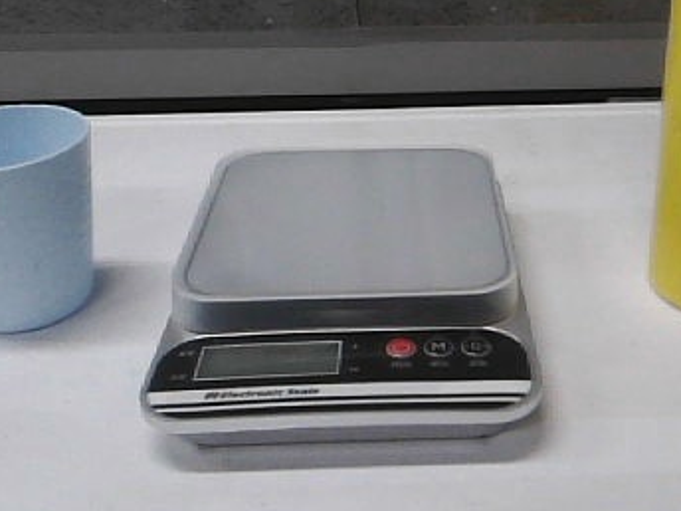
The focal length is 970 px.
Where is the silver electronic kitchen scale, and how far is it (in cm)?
(284, 331), 38.5 cm
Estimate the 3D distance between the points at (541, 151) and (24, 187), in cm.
31.4
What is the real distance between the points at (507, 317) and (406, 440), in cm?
6.7
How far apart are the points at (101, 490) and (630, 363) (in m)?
0.209
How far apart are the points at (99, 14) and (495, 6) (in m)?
0.257
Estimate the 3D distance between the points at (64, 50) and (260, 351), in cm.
37.0
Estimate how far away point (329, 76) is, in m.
0.674
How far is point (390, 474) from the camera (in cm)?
34.5
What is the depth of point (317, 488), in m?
0.337
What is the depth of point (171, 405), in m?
0.351
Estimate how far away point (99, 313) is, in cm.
44.2
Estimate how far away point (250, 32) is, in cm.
64.4
